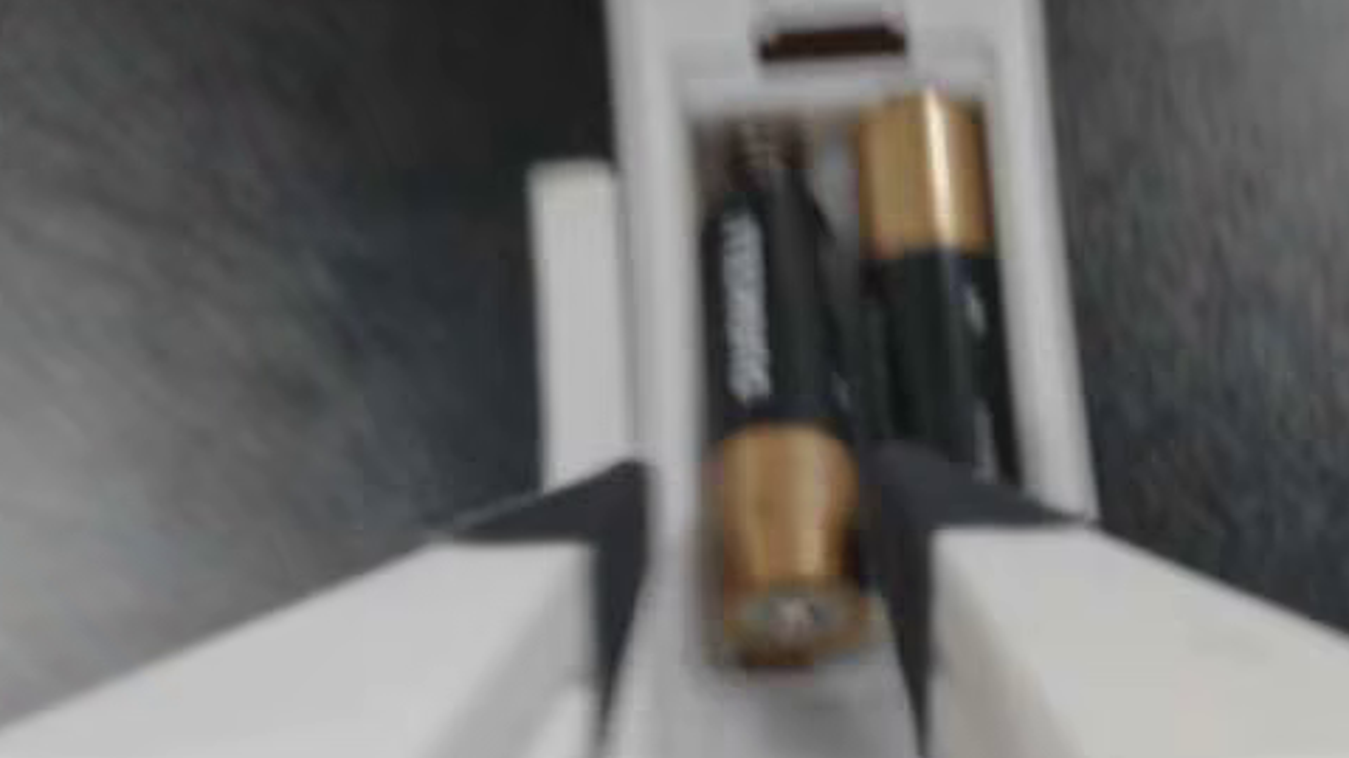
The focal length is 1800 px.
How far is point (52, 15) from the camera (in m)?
0.215
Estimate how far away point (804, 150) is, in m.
0.189
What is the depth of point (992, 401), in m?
0.175
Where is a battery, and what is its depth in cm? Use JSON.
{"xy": [784, 491], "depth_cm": 16.1}
